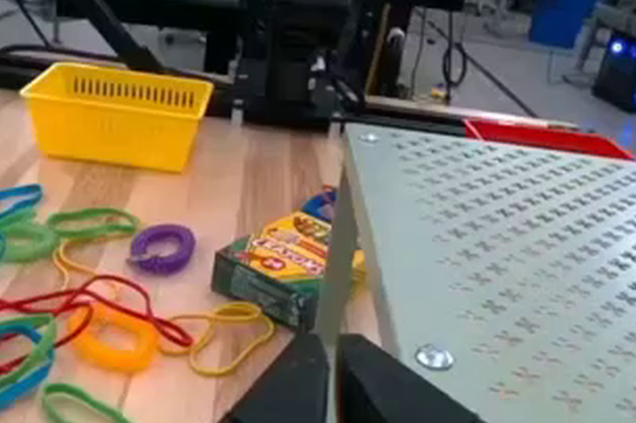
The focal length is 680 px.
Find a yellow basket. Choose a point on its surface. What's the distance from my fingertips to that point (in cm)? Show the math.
Where the fingertips would meet: pixel (331, 362), depth ≈ 10.9 cm
Yellow basket: pixel (113, 115), depth ≈ 56.4 cm
Forward = object depth − fingertip depth = 56.4 − 10.9 = 45.5 cm
Right of the fingertips ≈ -13.7 cm
Down from the fingertips ≈ -12.8 cm
Total distance = √(forward² + right² + down²) = √(45.5² + (-13.7)² + (-12.8)²) = 49.2 cm
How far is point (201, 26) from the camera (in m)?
1.095
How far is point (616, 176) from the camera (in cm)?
32.4
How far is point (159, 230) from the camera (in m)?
0.491
